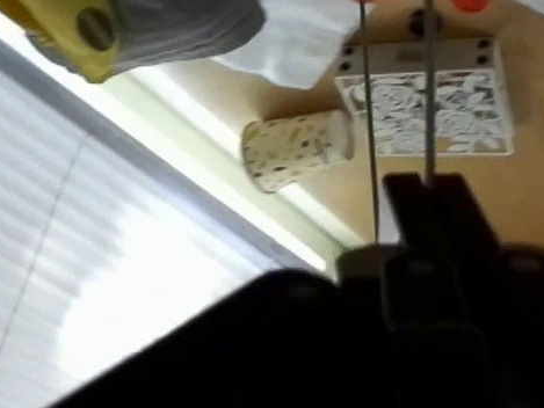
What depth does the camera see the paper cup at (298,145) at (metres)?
0.915

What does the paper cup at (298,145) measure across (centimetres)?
6.7

